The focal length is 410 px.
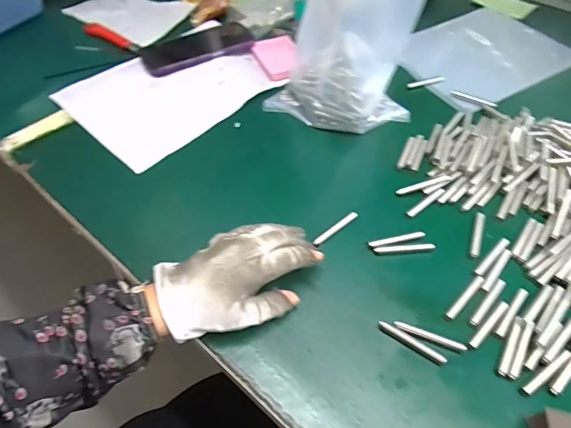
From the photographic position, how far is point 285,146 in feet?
1.771

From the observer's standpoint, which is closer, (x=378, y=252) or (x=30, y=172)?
(x=378, y=252)

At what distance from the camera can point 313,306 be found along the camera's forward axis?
37.2 cm

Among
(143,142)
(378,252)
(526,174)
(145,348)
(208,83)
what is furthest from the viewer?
(143,142)

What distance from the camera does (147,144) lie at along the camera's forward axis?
705 millimetres

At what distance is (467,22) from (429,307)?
0.586 m

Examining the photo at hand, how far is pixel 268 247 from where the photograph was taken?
1.184 feet

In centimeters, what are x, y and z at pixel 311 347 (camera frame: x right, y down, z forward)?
(2.2, 11.5, 35.1)

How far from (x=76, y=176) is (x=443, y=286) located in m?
0.427

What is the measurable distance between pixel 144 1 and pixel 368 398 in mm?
792

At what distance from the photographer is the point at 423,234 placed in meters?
0.423

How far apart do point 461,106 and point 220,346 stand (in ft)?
1.539

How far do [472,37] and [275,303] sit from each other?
0.598 metres

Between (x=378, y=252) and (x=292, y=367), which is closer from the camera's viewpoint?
(x=292, y=367)

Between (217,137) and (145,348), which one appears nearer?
(145,348)

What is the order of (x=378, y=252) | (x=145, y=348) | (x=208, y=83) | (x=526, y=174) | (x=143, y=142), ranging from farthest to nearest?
(x=143, y=142), (x=208, y=83), (x=526, y=174), (x=378, y=252), (x=145, y=348)

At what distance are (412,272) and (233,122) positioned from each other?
295 millimetres

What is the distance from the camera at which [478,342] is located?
0.349 m

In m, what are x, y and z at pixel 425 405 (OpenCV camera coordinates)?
(0.110, 0.150, 0.321)

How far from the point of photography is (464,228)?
0.429 metres

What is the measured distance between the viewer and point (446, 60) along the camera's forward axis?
644 mm

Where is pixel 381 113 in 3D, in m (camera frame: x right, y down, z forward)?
(0.125, -0.132, 0.536)

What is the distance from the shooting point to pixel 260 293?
0.351 meters
